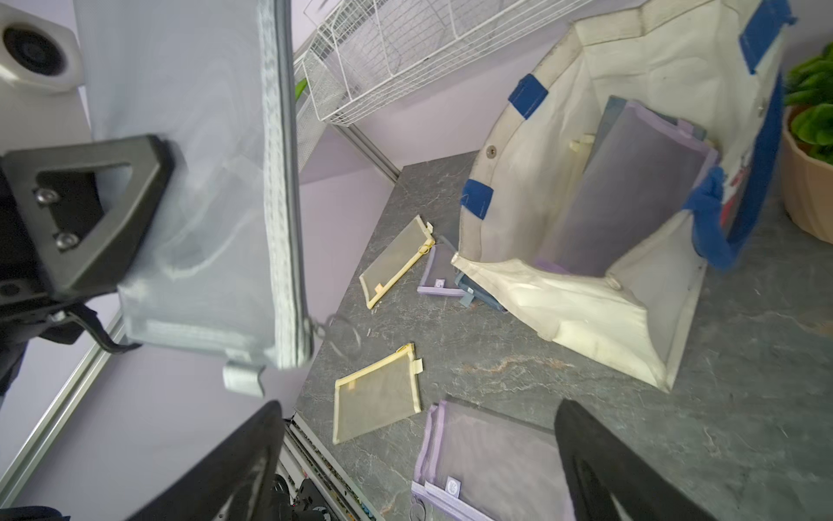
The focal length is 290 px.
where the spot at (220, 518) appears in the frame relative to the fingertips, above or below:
Below.
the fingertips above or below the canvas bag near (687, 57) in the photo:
Below.
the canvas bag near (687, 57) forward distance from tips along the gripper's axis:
0.266 m.
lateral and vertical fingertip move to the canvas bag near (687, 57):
0.253 m to the right, 0.120 m up.
